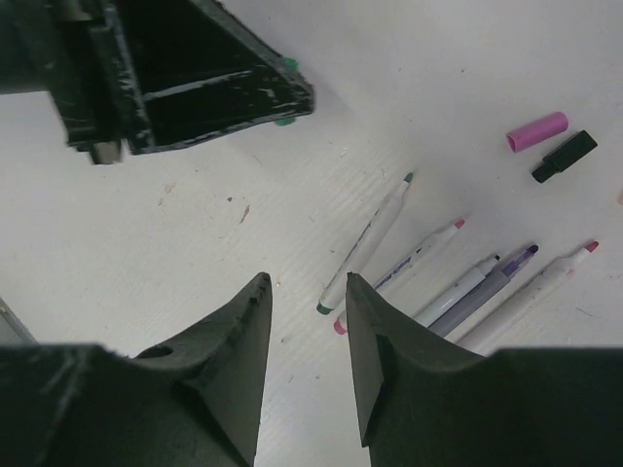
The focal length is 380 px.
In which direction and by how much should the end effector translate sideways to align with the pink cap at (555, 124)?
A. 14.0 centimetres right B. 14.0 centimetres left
A
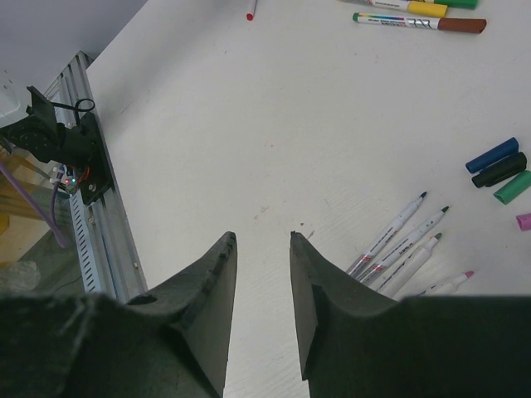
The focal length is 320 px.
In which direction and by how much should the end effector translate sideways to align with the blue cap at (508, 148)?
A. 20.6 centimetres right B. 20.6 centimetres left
A
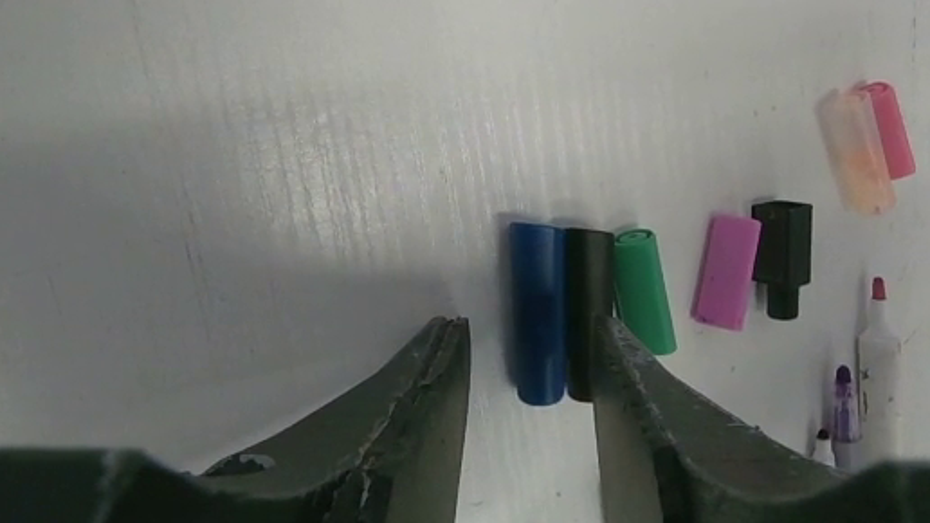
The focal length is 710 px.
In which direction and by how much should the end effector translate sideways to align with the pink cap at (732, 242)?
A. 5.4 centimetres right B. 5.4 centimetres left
A
